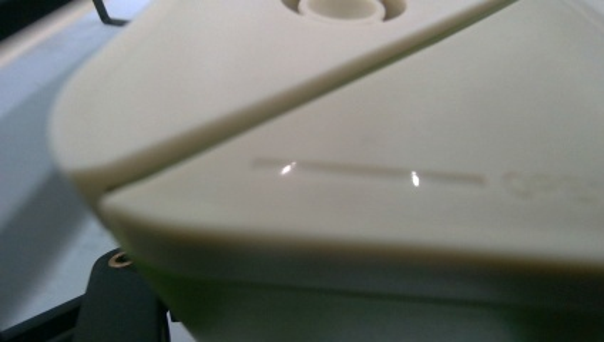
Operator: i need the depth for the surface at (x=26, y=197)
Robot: 0.222 m or so.
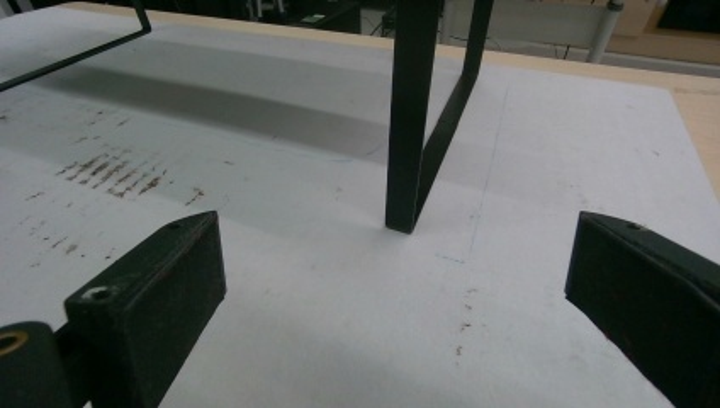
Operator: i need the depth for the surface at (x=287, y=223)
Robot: 0.200 m or so.
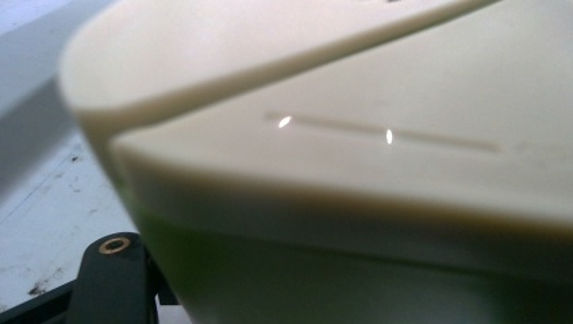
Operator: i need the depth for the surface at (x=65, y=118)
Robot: 0.194 m or so.
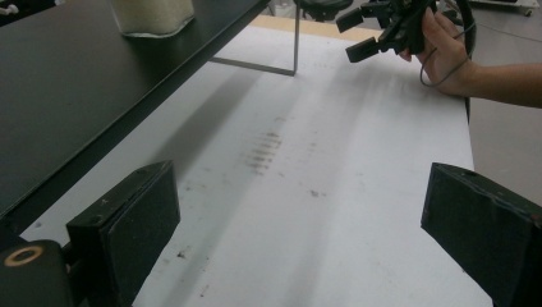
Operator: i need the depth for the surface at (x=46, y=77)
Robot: 0.190 m or so.
